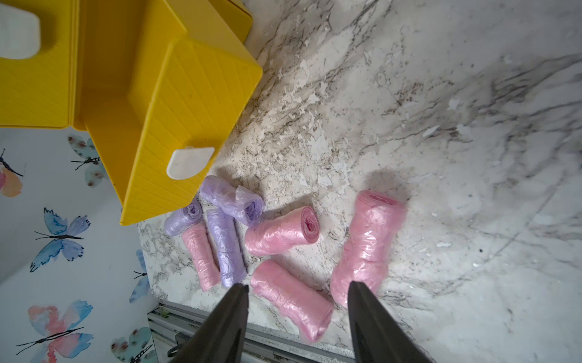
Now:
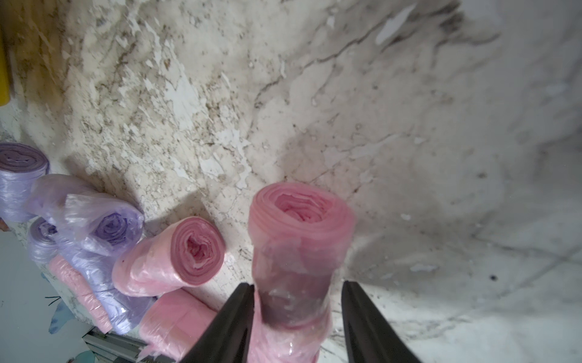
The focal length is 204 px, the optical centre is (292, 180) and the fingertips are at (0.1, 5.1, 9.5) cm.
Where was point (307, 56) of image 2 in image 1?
[390, 136]
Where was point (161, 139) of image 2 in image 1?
[296, 163]
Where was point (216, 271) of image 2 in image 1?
[315, 241]
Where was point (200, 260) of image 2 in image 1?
[310, 231]
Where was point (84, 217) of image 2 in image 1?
[244, 198]
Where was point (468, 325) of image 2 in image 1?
[470, 283]
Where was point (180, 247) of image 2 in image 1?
[303, 219]
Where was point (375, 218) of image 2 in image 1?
[418, 214]
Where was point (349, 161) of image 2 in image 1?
[406, 184]
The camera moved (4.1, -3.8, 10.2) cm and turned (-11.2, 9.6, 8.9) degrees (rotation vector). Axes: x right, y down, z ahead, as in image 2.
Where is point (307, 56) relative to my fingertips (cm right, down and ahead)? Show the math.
Same point in image 1: (390, 136)
Lens distortion: small
Corrected for the turn = (390, 136) rotated by (11.2, -9.6, -8.9) degrees = (345, 84)
Shift in x = 345 - 307 = 38 px
Pixels from centre = 345 - 292 = 53 px
Depth = (focal length * move right - pixels from centre * move ahead) / shift = (204 * 4.1 - 53 * 10.2) / 38 = (836.4 - 540.6) / 38 = 295.8 / 38 = 7.8 cm
Right of the camera ≈ 0.6 cm
Down from the camera ≈ -4.4 cm
From the fingertips = (right, down, depth) - fingertips = (0.6, -4.4, 7.8) - (0.1, 5.1, 9.5) = (0.5, -9.5, -1.7) cm
If I closed now, would that point be between the fingertips? no
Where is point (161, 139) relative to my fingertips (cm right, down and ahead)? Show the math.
Same point in image 1: (296, 163)
Lens distortion: small
Corrected for the turn = (296, 163) rotated by (11.2, -9.6, -8.9) degrees = (255, 124)
Shift in x = 255 - 161 = 94 px
Pixels from centre = 255 - 292 = -37 px
Depth = (focal length * move right - pixels from centre * move ahead) / shift = (204 * 4.1 - (-37) * 10.2) / 94 = (836.4 - (-377.4)) / 94 = 1213.8 / 94 = 12.9 cm
Right of the camera ≈ -8.3 cm
Down from the camera ≈ -2.4 cm
From the fingertips = (right, down, depth) - fingertips = (-8.3, -2.4, 12.9) - (0.1, 5.1, 9.5) = (-8.4, -7.5, 3.4) cm
If I closed now, would that point be between the fingertips? no
